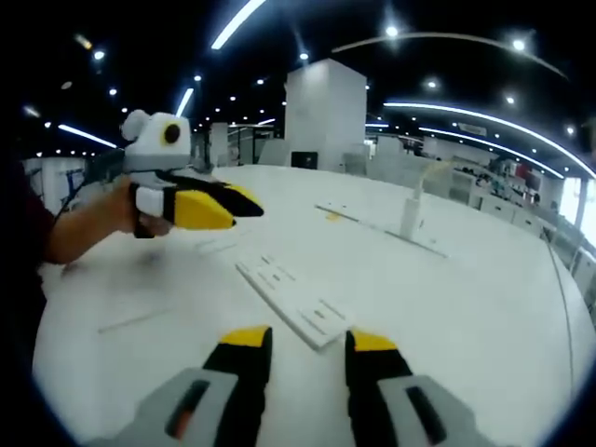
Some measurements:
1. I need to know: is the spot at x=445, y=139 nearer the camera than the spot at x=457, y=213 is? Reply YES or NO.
NO
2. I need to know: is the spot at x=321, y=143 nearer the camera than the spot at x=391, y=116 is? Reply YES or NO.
YES
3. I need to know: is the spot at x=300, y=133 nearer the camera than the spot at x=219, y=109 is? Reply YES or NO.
YES
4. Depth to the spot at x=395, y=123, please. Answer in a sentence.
By my estimate, the spot at x=395, y=123 is 14.8 ft from the camera.
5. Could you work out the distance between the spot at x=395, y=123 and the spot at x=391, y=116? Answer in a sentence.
As the crow flies, the spot at x=395, y=123 to the spot at x=391, y=116 is 0.7 ft.
